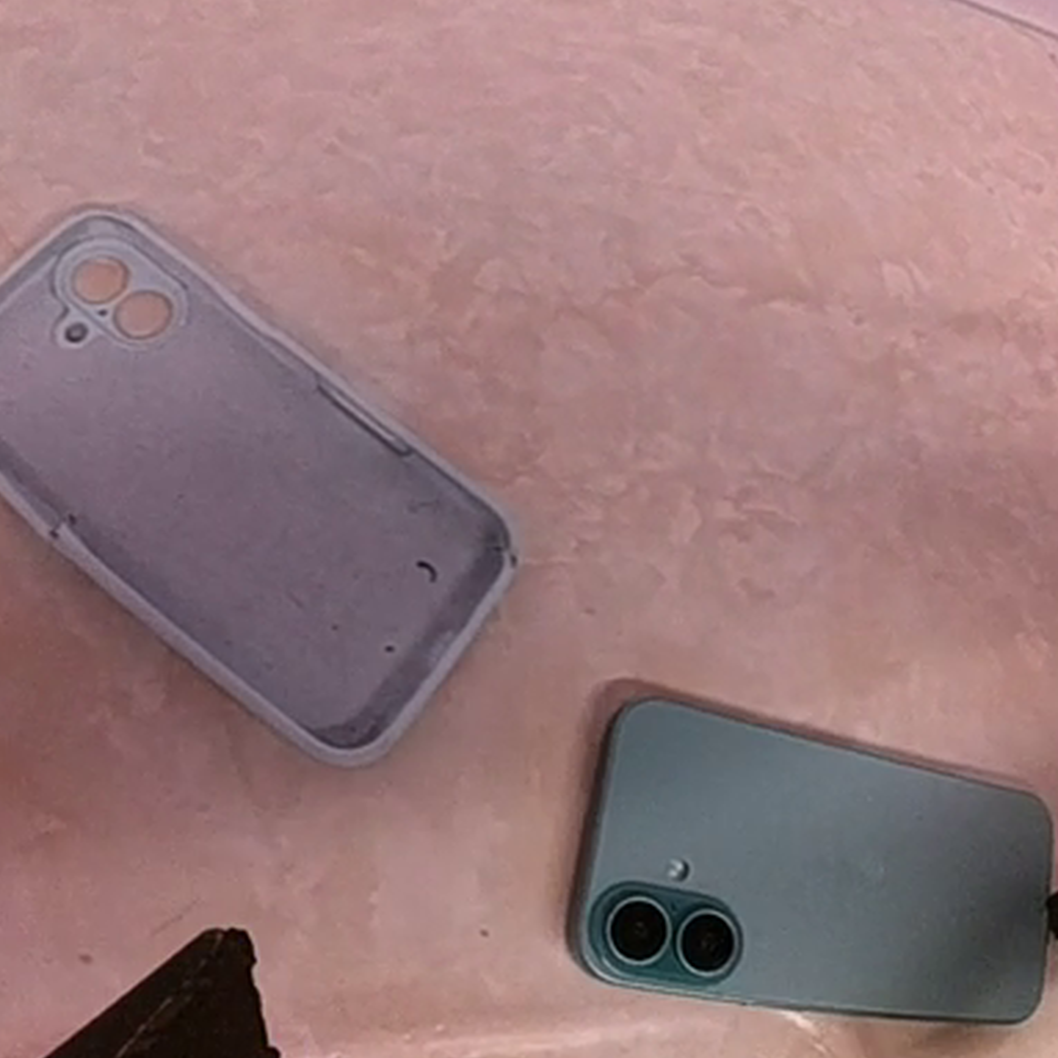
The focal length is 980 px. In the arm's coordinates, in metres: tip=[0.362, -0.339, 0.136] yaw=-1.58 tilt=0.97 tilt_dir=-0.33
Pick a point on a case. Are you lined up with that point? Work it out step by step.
Case: at (216, 490)
Going straight down, the gripper lands at: (437, 960)
Gap right in the picture ≈ -0.061 m
Gap up in the picture ≈ 0.103 m
Picture right, in the arm's axes = (cos(yaw), sin(yaw)) = (cos(-1.58), sin(-1.58)) = (-0.009, -1.000)
Picture up, in the arm's axes = (-sin(yaw), cos(yaw)) = (1.000, -0.009)
Move = gap right × picture right + gap up × picture up = -0.061 × (-0.009, -1.000) + 0.103 × (1.000, -0.009) = (0.104, 0.060) m
Goal = tip + move = (0.362, -0.339) + (0.104, 0.060) = (0.466, -0.279) m
Length of the move = √(0.104² + 0.060²) = 0.120 m
Lined up (within 0.02 m)? 0.120 ≥ 0.02, so no
